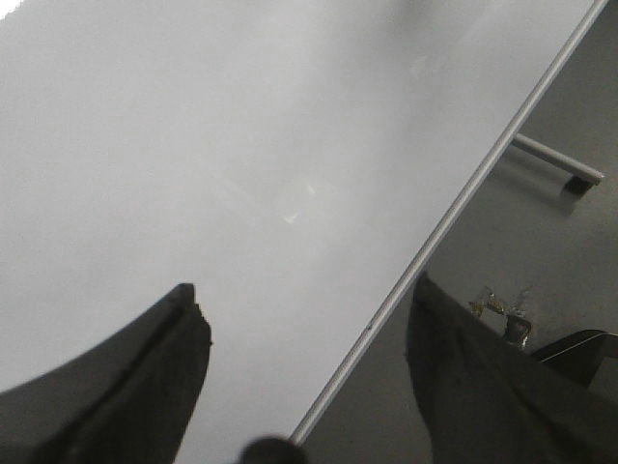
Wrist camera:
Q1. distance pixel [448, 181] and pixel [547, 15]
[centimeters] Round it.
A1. 21 centimeters

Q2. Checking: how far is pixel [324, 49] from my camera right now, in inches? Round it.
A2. 14 inches

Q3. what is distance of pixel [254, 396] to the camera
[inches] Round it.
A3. 15 inches

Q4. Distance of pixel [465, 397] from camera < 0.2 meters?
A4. yes

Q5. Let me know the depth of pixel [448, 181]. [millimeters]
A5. 472 millimeters

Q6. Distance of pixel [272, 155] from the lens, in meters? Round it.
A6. 0.34 meters

